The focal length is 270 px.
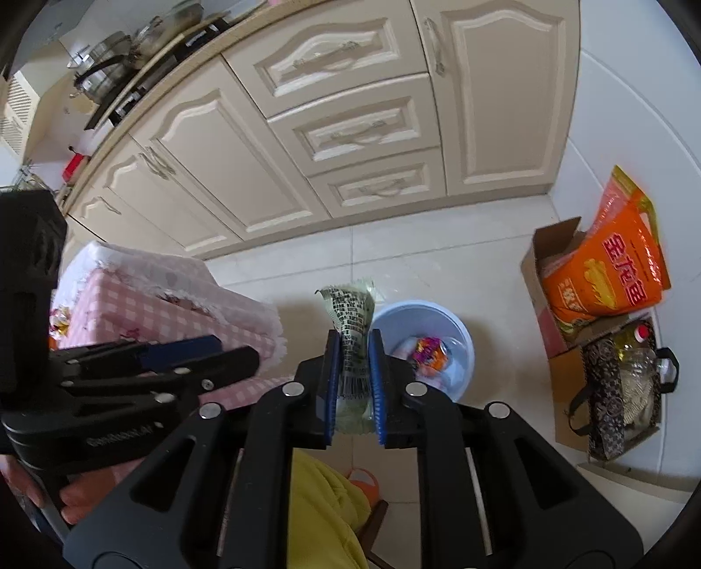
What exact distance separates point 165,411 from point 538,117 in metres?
0.854

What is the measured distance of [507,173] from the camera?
2.373ft

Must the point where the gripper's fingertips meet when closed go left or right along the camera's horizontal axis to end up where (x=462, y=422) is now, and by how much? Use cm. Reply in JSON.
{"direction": "right", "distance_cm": 3.5}

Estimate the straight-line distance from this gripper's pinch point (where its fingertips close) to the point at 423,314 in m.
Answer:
0.482

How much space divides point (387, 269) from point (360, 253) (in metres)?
0.120

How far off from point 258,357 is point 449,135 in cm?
69.9

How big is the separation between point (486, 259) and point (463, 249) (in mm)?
84

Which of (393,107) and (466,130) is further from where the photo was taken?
(466,130)

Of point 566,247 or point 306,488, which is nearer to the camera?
point 306,488

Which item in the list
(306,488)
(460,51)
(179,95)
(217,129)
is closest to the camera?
(306,488)

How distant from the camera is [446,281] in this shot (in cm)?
81.2

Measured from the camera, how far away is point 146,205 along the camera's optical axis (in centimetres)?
81.3

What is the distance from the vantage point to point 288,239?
109.8 centimetres

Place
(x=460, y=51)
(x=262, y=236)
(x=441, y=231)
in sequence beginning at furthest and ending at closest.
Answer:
(x=262, y=236) → (x=441, y=231) → (x=460, y=51)

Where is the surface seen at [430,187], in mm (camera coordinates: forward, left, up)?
(805, -245, 261)

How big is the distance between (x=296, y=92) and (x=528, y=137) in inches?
24.84

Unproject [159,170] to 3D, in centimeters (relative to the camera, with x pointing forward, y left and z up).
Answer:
(67.3, 62.9, 32.3)

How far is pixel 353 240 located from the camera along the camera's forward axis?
3.245 feet

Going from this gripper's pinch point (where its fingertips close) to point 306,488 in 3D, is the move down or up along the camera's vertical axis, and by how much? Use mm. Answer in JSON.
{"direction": "down", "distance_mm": 251}

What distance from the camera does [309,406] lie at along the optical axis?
80 millimetres

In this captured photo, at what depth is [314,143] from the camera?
65.7 cm

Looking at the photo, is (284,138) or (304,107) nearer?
(304,107)

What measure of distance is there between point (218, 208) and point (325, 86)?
595 mm

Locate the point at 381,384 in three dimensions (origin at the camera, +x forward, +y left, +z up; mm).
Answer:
(87, -10, -39)

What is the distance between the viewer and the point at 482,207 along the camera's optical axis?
87.1cm

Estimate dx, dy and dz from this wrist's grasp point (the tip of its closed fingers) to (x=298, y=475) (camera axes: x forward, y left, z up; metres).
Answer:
(0.147, 0.073, -0.237)

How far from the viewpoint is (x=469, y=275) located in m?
0.795
